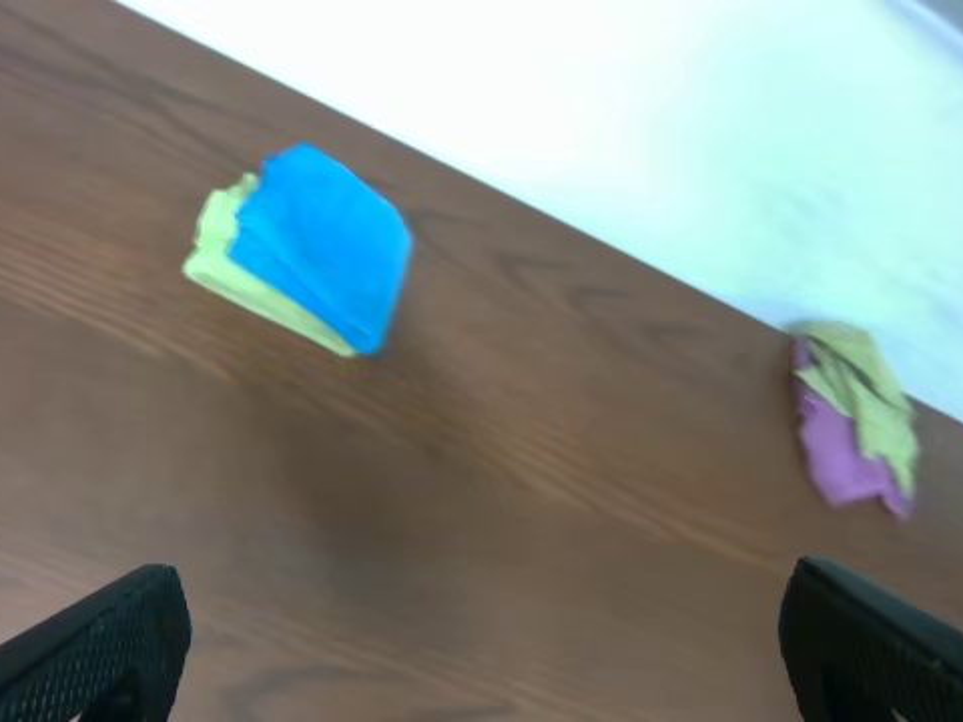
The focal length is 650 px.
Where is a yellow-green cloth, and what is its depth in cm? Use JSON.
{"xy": [849, 378], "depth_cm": 80.6}
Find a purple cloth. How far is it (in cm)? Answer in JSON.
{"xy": [853, 478], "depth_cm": 77.7}
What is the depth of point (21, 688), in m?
0.07
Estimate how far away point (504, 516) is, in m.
0.58
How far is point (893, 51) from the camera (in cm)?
61.3
